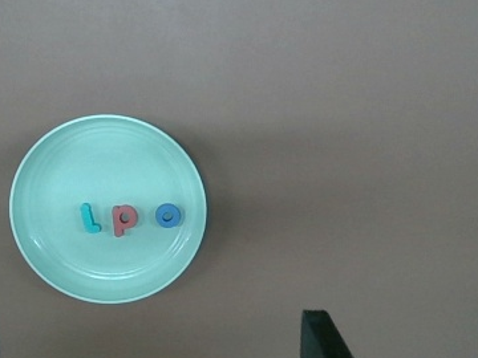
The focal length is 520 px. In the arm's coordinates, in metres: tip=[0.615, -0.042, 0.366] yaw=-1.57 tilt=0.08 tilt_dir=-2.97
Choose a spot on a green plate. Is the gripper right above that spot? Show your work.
Green plate: at (104, 162)
Spot straight below the gripper: (168, 127)
Gap right in the image ≈ -0.067 m
Gap up in the image ≈ -0.034 m
Image right, in the arm's axes = (cos(yaw), sin(yaw)) = (cos(-1.57), sin(-1.57)) = (0.001, -1.000)
Image up, in the arm's axes = (-sin(yaw), cos(yaw)) = (1.000, 0.001)
Move = gap right × image right + gap up × image up = -0.067 × (0.001, -1.000) + (-0.034) × (1.000, 0.001) = (-0.034, 0.067) m
Target = tip + move = (0.615, -0.042) + (-0.034, 0.067) = (0.581, 0.025) m
Distance to move = √((-0.034)² + 0.067²) = 0.075 m
Lined up (within 0.02 m)? 0.075 ≥ 0.02, so no
